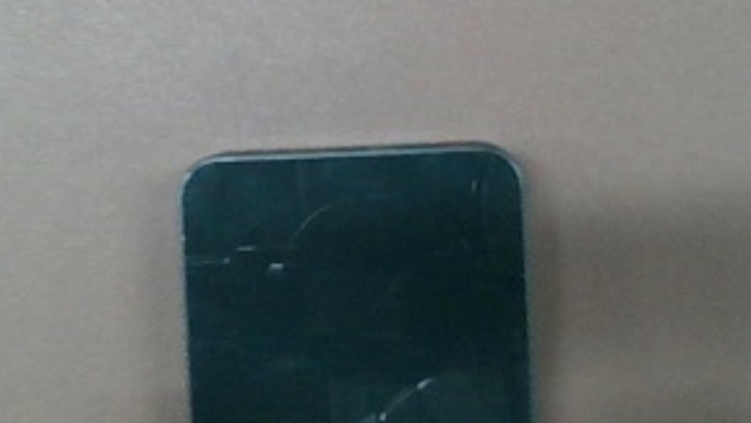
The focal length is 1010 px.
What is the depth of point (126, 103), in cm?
23.0
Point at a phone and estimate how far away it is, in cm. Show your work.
Position in the image: (358, 304)
Edge pixels: (191, 357), (527, 342)
Apparent size = √((527 − 191)² + (357 − 342)²) = 336 px
Actual size ≈ 7.0 cm
Distance = focal length × actual size / apparent size = 1010 × 7.0 / 336 = 21.0 cm
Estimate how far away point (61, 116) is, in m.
0.23
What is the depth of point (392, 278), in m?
0.21
